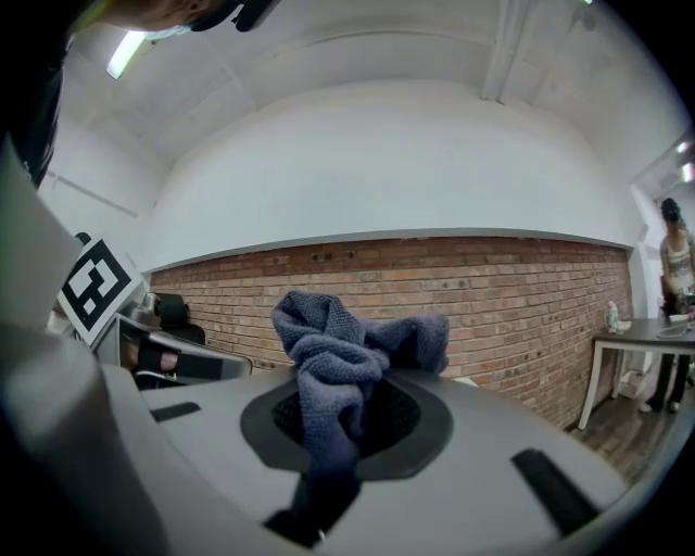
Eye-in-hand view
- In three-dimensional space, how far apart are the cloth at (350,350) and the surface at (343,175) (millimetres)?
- 891 millimetres.
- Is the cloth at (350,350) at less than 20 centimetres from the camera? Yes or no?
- Yes.
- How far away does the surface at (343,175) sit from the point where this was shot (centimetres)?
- 76.7 centimetres.
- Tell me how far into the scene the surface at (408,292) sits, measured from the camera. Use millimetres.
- 739 millimetres.
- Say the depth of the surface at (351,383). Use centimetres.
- 7.1 centimetres.
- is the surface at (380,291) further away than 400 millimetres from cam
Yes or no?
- Yes.
